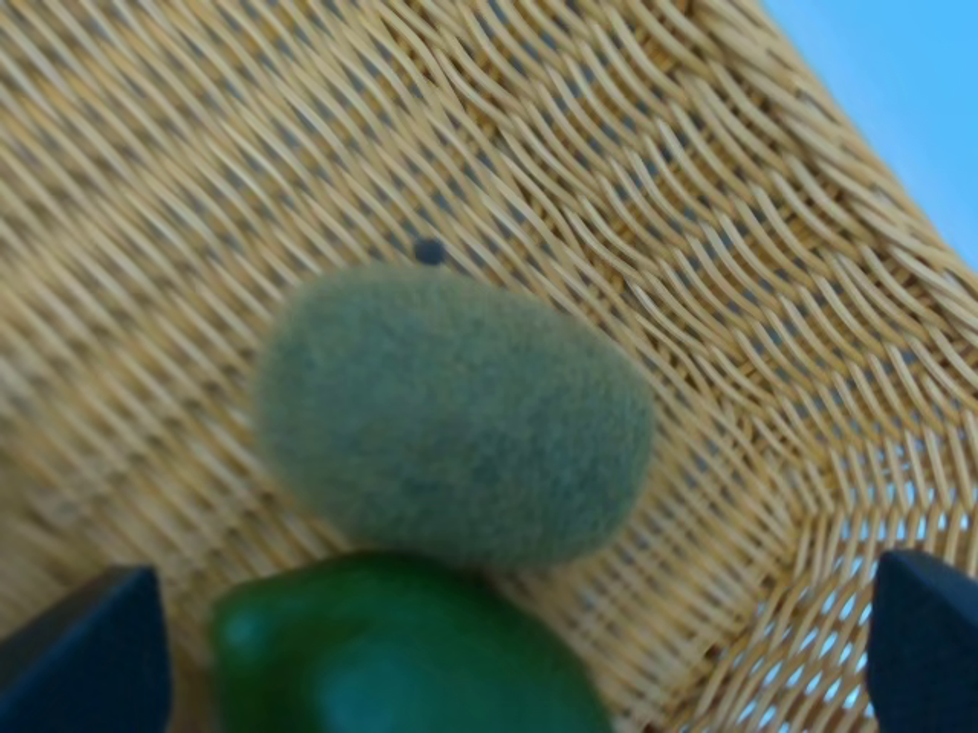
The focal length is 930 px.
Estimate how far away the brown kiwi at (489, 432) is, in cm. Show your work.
Physical size: about 7.2 cm
Endpoints: (261, 358), (643, 483)
Apparent size = sqrt((643 - 261)^2 + (483 - 358)^2) = 402 px
Distance = focal length * physical size / apparent size = 930 * 7.2 / 402 = 16.7 cm
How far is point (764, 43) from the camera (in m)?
0.176
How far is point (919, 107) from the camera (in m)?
0.223
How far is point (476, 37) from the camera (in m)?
0.201
